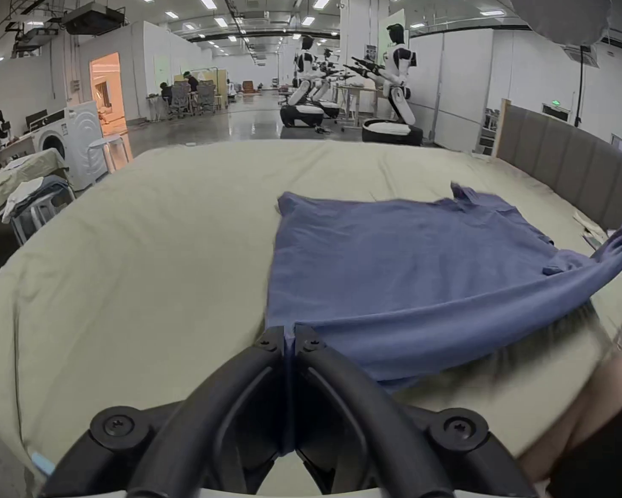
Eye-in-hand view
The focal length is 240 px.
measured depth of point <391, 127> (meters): 2.428
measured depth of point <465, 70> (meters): 2.121
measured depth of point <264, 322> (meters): 0.258
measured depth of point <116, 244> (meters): 0.348
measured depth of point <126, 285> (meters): 0.276
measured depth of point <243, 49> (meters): 5.686
